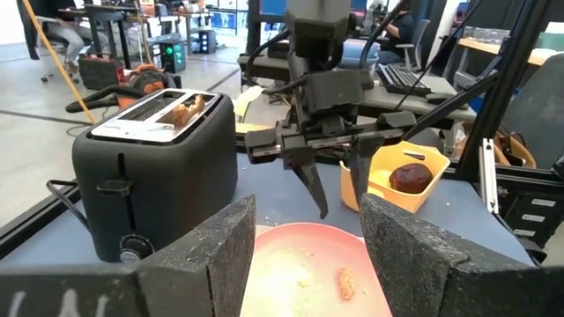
(1) Do you know how far the fingertips are from the plate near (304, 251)? Measure in millimeters. Number only.
Solution: 307
